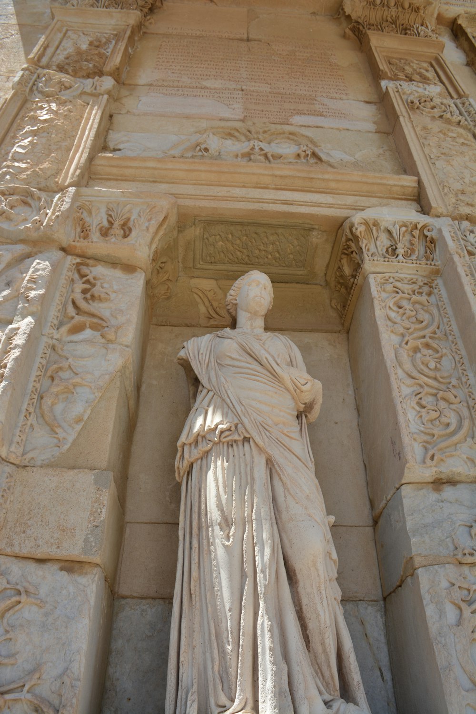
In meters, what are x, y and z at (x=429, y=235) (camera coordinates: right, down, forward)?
(1.43, -0.91, 4.55)

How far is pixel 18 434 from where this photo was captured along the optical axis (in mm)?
3189

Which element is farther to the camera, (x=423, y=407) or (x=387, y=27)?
(x=387, y=27)

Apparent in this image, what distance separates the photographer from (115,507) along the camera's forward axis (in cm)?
345

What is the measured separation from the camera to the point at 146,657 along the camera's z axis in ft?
10.7

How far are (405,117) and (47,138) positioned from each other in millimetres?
3148

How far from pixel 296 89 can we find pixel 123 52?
5.73ft

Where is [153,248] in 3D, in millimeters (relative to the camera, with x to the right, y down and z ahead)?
(-611, -788, 4426)

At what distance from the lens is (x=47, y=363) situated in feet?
11.7

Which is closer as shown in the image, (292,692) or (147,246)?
(292,692)

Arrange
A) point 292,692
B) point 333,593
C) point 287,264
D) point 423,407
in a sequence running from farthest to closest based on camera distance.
point 287,264, point 423,407, point 333,593, point 292,692

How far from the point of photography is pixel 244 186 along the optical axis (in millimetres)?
4879

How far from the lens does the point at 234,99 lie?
5.86 meters

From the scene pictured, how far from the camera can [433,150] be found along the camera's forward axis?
525cm

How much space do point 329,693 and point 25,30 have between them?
6.61 m

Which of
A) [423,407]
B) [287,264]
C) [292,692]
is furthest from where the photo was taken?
[287,264]

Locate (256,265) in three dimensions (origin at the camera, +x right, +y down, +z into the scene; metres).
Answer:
(0.16, -0.77, 5.10)

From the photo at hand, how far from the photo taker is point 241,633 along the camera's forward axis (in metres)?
2.69

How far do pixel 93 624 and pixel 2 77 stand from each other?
193 inches

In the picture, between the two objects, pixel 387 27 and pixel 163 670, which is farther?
pixel 387 27

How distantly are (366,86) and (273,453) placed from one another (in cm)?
461

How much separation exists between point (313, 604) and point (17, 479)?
1.60 meters

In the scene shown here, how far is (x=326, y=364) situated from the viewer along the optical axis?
479cm
